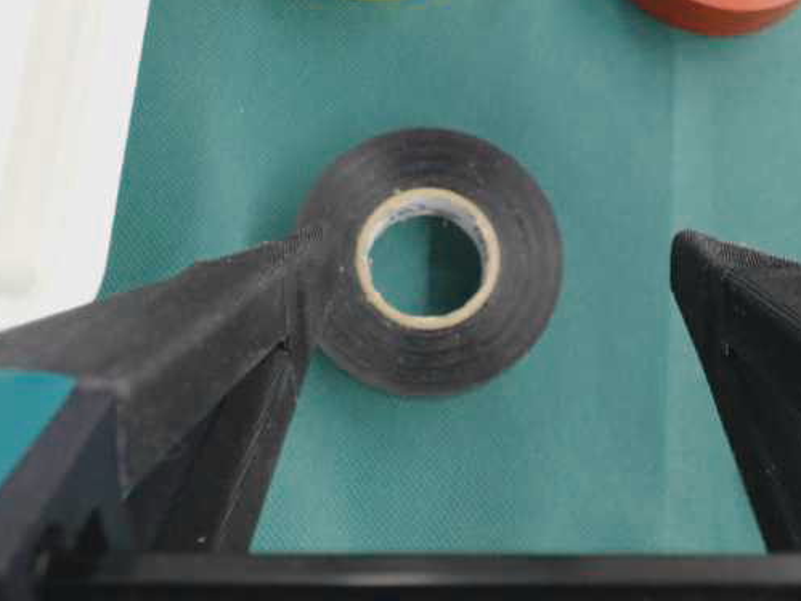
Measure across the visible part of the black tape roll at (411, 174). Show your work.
Physical span ≈ 6.8 cm
Edges: (415, 131), (454, 393)
Apparent span = sqrt((454 - 415)^2 + (393 - 131)^2) = 265 px
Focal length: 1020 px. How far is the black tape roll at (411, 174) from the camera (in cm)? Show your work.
Depth = focal length * physical span / apparent span = 1020 * 6.8 / 265 = 26.2 cm
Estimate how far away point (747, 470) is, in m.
0.137
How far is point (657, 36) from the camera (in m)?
0.300
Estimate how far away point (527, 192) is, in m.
0.264
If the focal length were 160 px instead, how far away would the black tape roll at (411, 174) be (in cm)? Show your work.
Depth = focal length * physical span / apparent span = 160 * 6.8 / 265 = 4.1 cm
